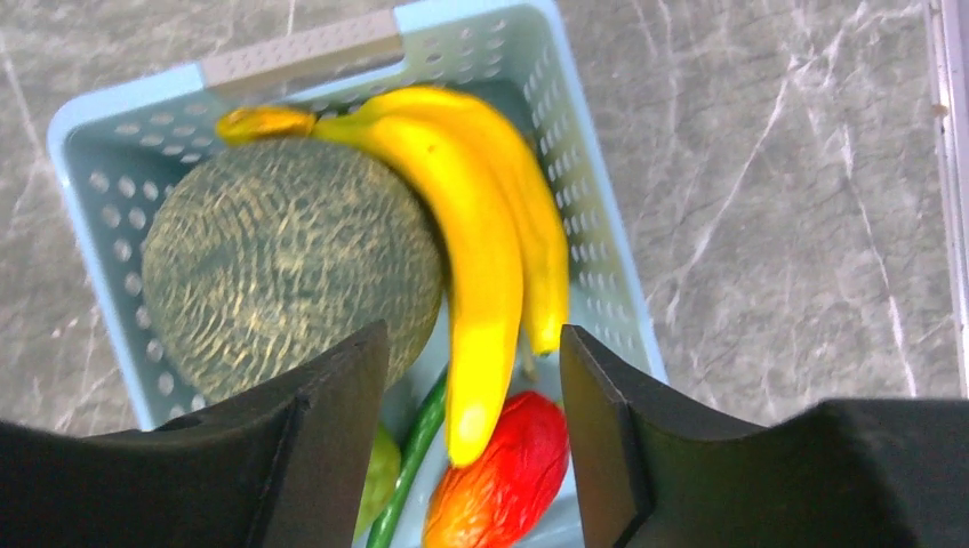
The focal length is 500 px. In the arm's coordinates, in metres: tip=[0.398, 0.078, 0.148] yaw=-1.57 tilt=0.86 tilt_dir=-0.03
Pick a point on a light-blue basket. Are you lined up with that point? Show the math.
Light-blue basket: pixel (129, 136)
Spot straight below the gripper: (475, 315)
Offset right in the image ~ -0.149 m
Offset up in the image ~ 0.076 m
Image right, in the arm's axes = (cos(yaw), sin(yaw)) = (cos(-1.57), sin(-1.57)) = (0.001, -1.000)
Image up, in the arm's axes = (-sin(yaw), cos(yaw)) = (1.000, 0.001)
Move = offset right * image right + offset up * image up = -0.149 * (0.001, -1.000) + 0.076 * (1.000, 0.001) = (0.076, 0.149) m
Target = tip + move = (0.398, 0.078) + (0.076, 0.149) = (0.474, 0.227) m
Length of the move = sqrt(0.076**2 + 0.149**2) = 0.167 m
Lined up (within 0.02 m)? 0.167 >= 0.02, so no
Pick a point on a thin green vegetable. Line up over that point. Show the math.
Thin green vegetable: pixel (429, 421)
Spot straight below the gripper: (475, 315)
Offset right in the image ~ -0.026 m
Offset up in the image ~ -0.065 m
Image right, in the arm's axes = (cos(yaw), sin(yaw)) = (cos(-1.57), sin(-1.57)) = (0.001, -1.000)
Image up, in the arm's axes = (-sin(yaw), cos(yaw)) = (1.000, 0.001)
Move = offset right * image right + offset up * image up = -0.026 * (0.001, -1.000) + (-0.065) * (1.000, 0.001) = (-0.065, 0.026) m
Target = tip + move = (0.398, 0.078) + (-0.065, 0.026) = (0.333, 0.104) m
Length of the move = sqrt((-0.065)**2 + 0.026**2) = 0.070 m
Lined up already (within 0.02 m)? 0.070 >= 0.02, so no
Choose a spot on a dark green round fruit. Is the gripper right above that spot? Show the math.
Dark green round fruit: pixel (294, 256)
Spot straight below the gripper: (475, 315)
Offset right in the image ~ -0.060 m
Offset up in the image ~ 0.024 m
Image right, in the arm's axes = (cos(yaw), sin(yaw)) = (cos(-1.57), sin(-1.57)) = (0.001, -1.000)
Image up, in the arm's axes = (-sin(yaw), cos(yaw)) = (1.000, 0.001)
Move = offset right * image right + offset up * image up = -0.060 * (0.001, -1.000) + 0.024 * (1.000, 0.001) = (0.024, 0.060) m
Target = tip + move = (0.398, 0.078) + (0.024, 0.060) = (0.422, 0.138) m
Length of the move = sqrt(0.024**2 + 0.060**2) = 0.065 m
Lined up (within 0.02 m)? 0.065 >= 0.02, so no
